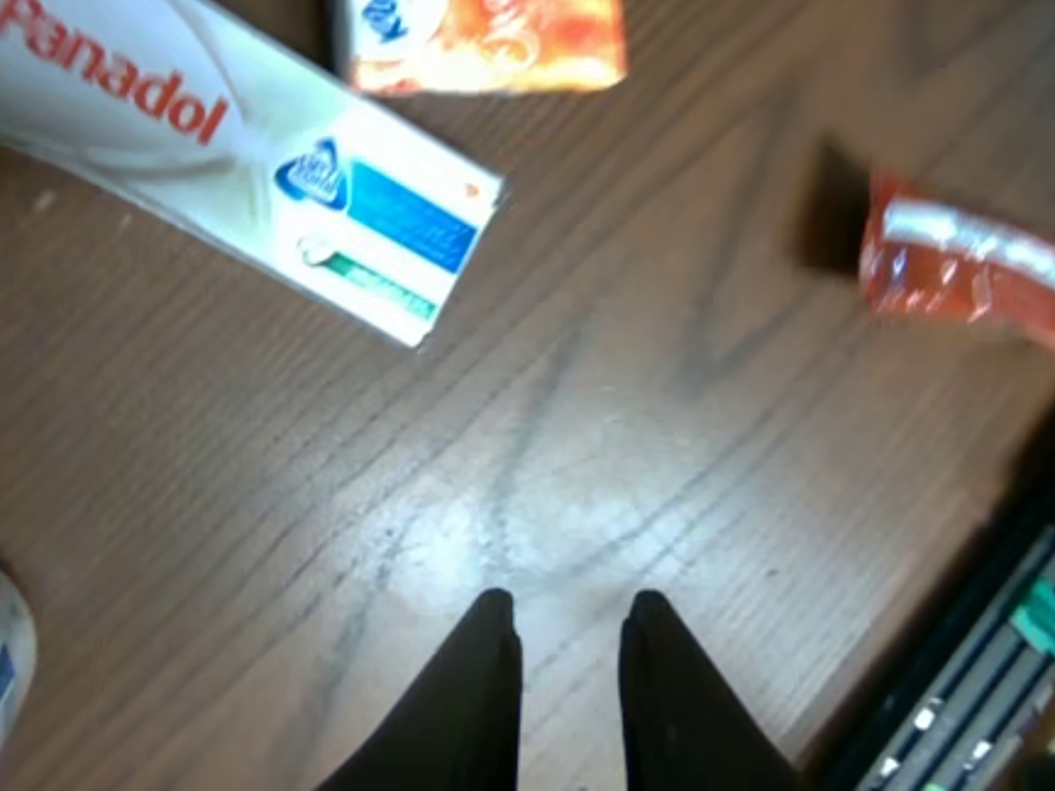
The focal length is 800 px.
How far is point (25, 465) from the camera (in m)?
0.205
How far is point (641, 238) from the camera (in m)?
0.262
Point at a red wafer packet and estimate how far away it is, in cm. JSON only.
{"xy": [960, 267], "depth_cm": 27.9}
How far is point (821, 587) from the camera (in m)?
0.315
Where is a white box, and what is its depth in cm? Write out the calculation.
Location: (86, 67)
Opposite edges: (160, 213), (258, 33)
Apparent span = sqrt((258 - 160)**2 + (213 - 33)**2) = 205 px
True span ~ 4.9 cm
Distance = focal length * true span / apparent span = 800 * 4.9 / 205 = 19.1 cm
